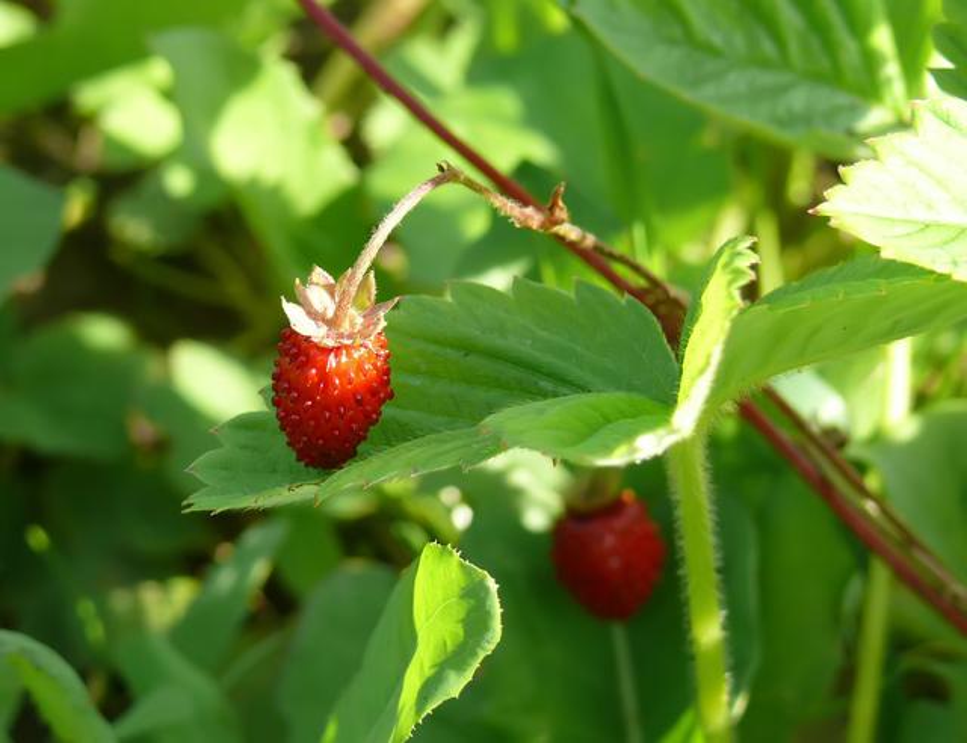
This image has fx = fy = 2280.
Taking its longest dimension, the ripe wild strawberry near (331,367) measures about 0.016 m.
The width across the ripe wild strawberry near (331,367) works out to 0.009 m.
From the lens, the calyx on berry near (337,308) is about 0.190 m away.
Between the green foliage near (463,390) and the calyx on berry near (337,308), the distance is 0.015 m.
